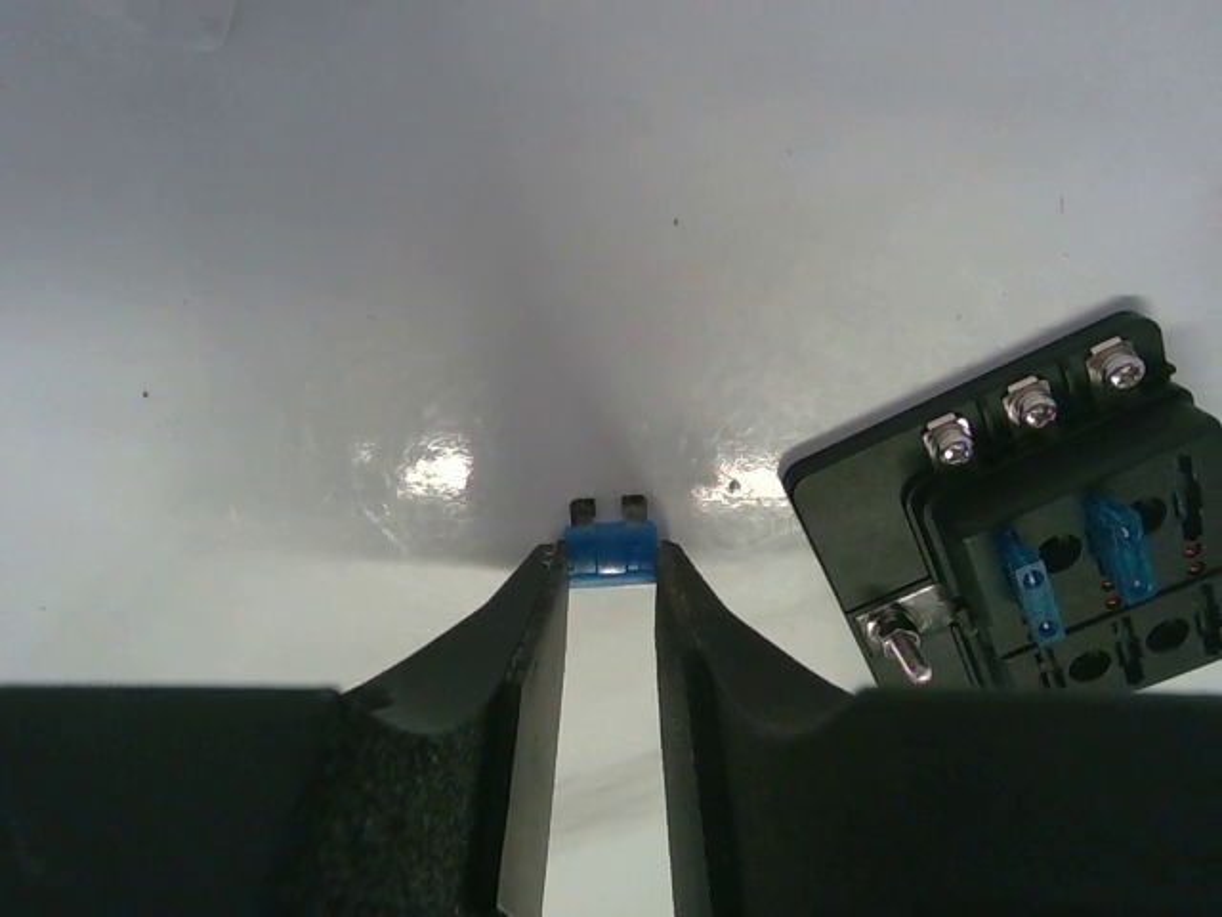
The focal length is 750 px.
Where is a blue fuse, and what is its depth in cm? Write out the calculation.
Position in the image: (608, 553)
Endpoints: (568, 544), (657, 537)
Size in pixels = √((657 − 568)² + (544 − 537)²) = 89 px
Actual size ≈ 1.7 cm
Distance = focal length × actual size ÷ size in pixels = 750 × 1.7 ÷ 89 = 14.3 cm
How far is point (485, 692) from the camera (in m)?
0.08
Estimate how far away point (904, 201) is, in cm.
12.2
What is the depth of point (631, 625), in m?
0.16
